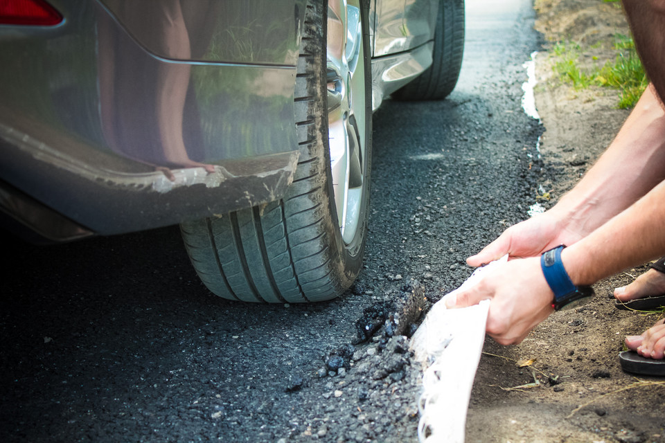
The wristwatch appears at a camera distance of 937 millimetres.
